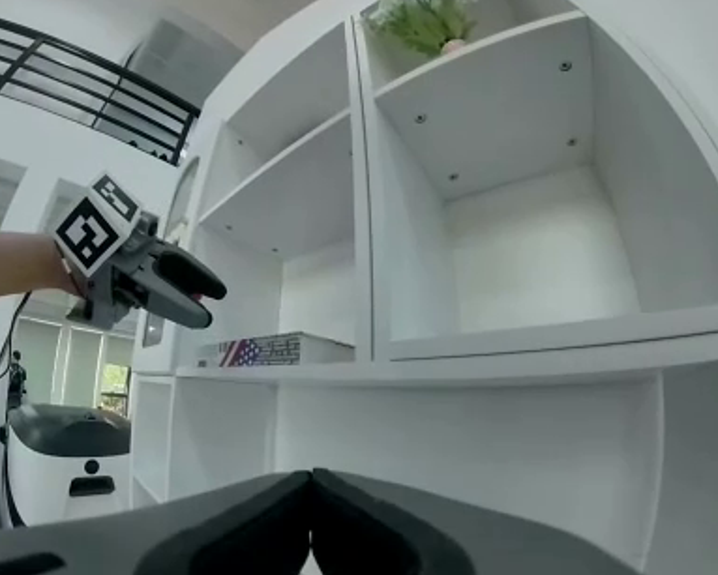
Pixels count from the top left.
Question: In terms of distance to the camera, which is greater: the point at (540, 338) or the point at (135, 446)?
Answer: the point at (135, 446)

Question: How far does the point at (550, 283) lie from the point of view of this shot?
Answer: 371 mm

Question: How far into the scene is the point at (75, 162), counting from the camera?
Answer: 1167 mm

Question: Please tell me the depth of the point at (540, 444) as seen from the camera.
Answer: 308 mm

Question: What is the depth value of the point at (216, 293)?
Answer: 337 mm

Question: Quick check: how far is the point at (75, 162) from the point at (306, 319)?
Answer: 1871 mm

